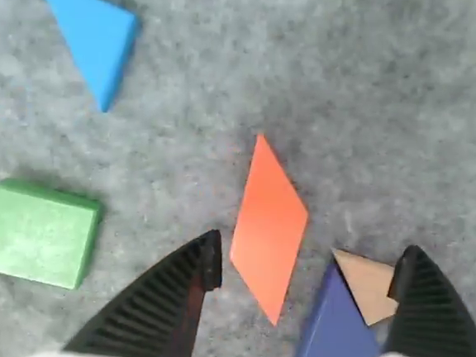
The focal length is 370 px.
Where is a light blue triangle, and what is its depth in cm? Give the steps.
Position in the image: (91, 36)
Endpoints: (70, 50), (137, 18)
Span in pixels = sqrt((137 - 70)^2 + (50 - 18)^2) = 74 px
Real span ≈ 2.6 cm
Distance from the camera = focal length * real span / span in pixels = 370 * 2.6 / 74 = 13.0 cm
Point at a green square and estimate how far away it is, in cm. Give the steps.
Position in the image: (41, 232)
Endpoints: (30, 280), (51, 189)
Span in pixels = sqrt((51 - 30)^2 + (280 - 189)^2) = 93 px
Real span ≈ 3.7 cm
Distance from the camera = focal length * real span / span in pixels = 370 * 3.7 / 93 = 14.7 cm
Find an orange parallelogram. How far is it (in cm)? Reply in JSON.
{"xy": [268, 226], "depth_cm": 14.3}
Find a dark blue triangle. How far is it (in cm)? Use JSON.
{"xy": [335, 336], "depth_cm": 15.5}
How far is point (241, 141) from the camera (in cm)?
14.5
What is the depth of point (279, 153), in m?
0.146
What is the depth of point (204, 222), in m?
0.151
